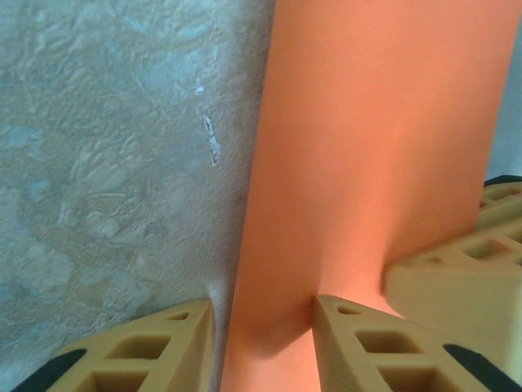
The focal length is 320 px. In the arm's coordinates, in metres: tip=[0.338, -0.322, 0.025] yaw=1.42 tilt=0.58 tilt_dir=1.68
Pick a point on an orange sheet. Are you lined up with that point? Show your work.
Orange sheet: at (383, 90)
Going straight down, the gripper lands at: (260, 310)
Offset right in the picture ≈ 0.037 m
Offset up in the picture ≈ 0.062 m
Picture right, in the arm's axes = (cos(yaw), sin(yaw)) = (cos(1.42), sin(1.42)) = (0.150, 0.989)
Picture up, in the arm's axes = (-sin(yaw), cos(yaw)) = (-0.989, 0.150)
Move = offset right · picture right + offset up · picture up = 0.037 · (0.150, 0.989) + 0.062 · (-0.989, 0.150) = (-0.056, 0.046) m
Goal = tip + move = (0.338, -0.322) + (-0.056, 0.046) = (0.282, -0.276) m
Length of the move = √((-0.056)² + 0.046²) = 0.072 m
Lined up (within 0.02 m)? 0.072 ≥ 0.02, so no
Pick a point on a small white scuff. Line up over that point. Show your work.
Small white scuff: at (214, 147)
Going straight down, the gripper lands at: (260, 310)
Offset right in the picture ≈ -0.009 m
Offset up in the picture ≈ 0.048 m
Picture right, in the arm's axes = (cos(yaw), sin(yaw)) = (cos(1.42), sin(1.42)) = (0.150, 0.989)
Picture up, in the arm's axes = (-sin(yaw), cos(yaw)) = (-0.989, 0.150)
Move = offset right · picture right + offset up · picture up = -0.009 · (0.150, 0.989) + 0.048 · (-0.989, 0.150) = (-0.049, -0.002) m
Goal = tip + move = (0.338, -0.322) + (-0.049, -0.002) = (0.289, -0.324) m
Length of the move = √((-0.049)² + (-0.002)²) = 0.049 m
Lined up before moving (within 0.02 m)? 0.049 ≥ 0.02, so no
